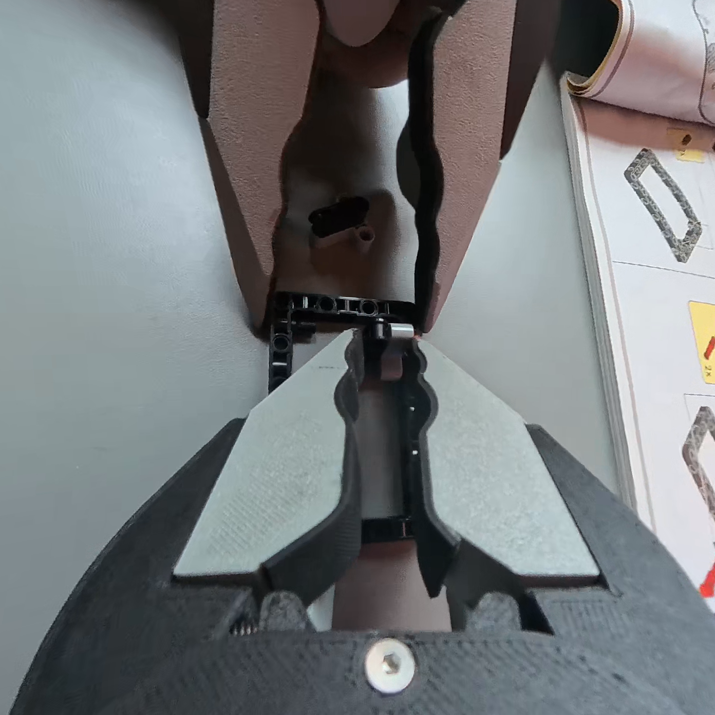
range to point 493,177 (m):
0.136
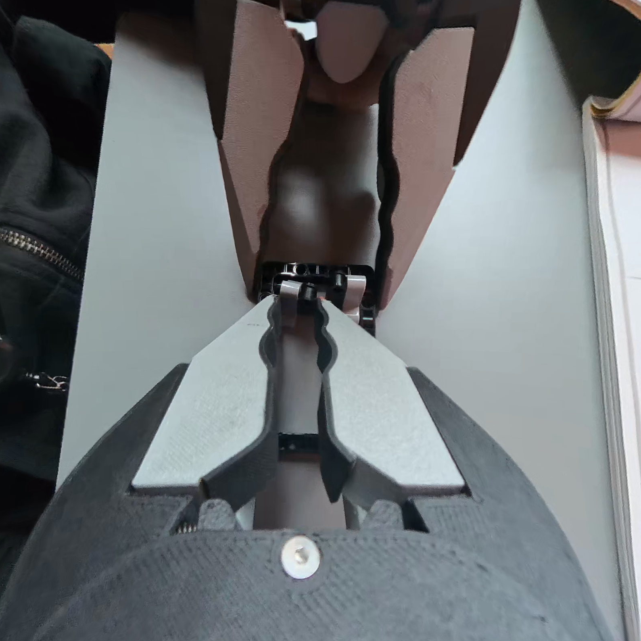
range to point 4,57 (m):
0.193
